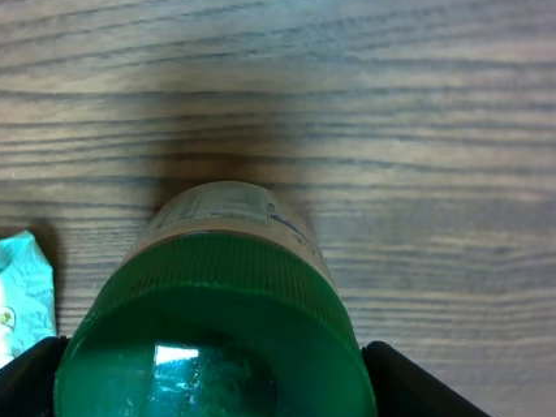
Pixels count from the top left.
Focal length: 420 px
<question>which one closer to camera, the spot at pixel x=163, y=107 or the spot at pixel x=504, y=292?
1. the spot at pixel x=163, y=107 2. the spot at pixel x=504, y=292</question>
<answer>1.</answer>
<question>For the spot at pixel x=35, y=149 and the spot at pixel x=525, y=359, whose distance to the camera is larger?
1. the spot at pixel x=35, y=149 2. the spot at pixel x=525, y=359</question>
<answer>2.</answer>
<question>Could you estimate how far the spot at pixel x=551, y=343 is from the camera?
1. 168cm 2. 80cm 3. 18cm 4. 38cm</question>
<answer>3.</answer>
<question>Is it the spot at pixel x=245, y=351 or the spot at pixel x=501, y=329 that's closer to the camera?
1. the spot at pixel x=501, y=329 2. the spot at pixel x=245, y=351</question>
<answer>2.</answer>
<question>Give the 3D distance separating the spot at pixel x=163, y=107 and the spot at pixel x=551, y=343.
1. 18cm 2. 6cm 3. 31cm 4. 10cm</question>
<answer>1.</answer>
